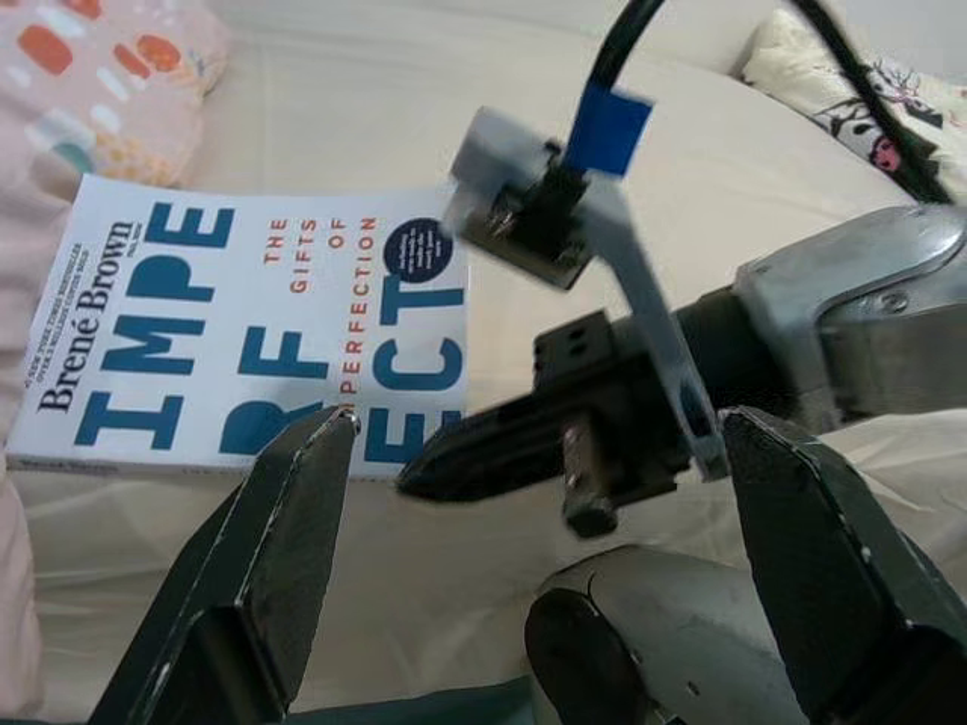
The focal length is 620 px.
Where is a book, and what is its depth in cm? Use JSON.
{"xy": [203, 320], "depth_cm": 29.1}
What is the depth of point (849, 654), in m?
0.070
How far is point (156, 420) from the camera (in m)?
0.266
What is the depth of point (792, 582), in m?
0.083
